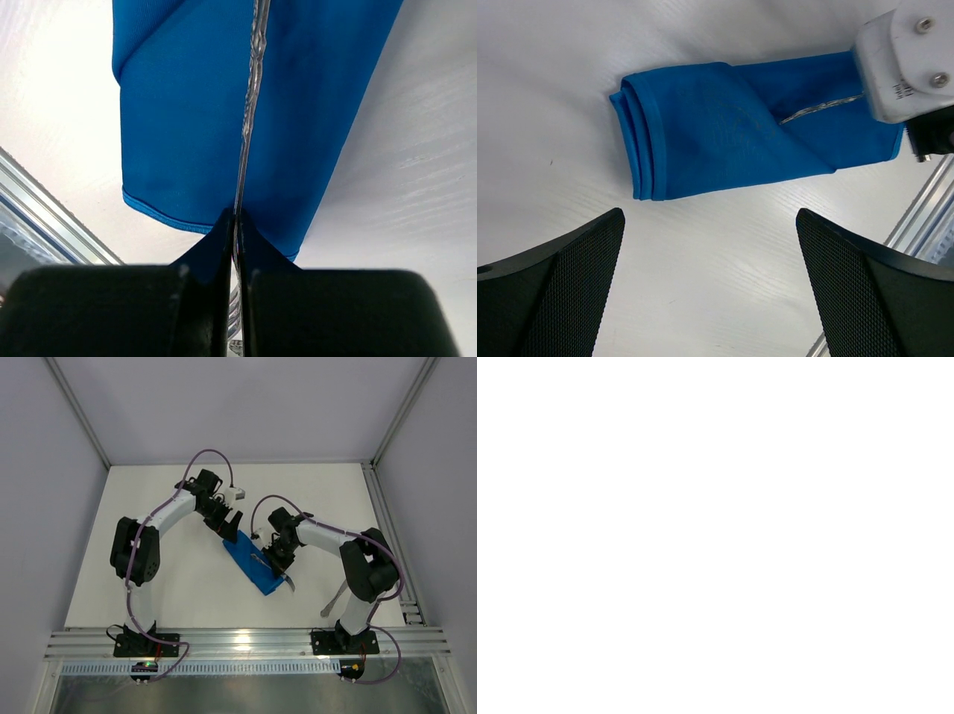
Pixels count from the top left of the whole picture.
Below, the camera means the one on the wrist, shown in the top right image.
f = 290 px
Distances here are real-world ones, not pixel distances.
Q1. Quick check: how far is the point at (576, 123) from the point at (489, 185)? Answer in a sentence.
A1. The point at (576, 123) and the point at (489, 185) are 2.5 in apart.

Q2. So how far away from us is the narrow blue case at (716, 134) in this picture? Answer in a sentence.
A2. Seen from the camera, the narrow blue case at (716, 134) lies at a depth of 8.0 in.

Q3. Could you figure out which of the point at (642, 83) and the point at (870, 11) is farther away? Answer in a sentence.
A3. For the point at (642, 83) versus the point at (870, 11), the deeper object is the point at (870, 11).

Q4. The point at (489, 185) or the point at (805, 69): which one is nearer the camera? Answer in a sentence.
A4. Comparing how far the point at (489, 185) and the point at (805, 69) are from the camera, the nearer is the point at (489, 185).

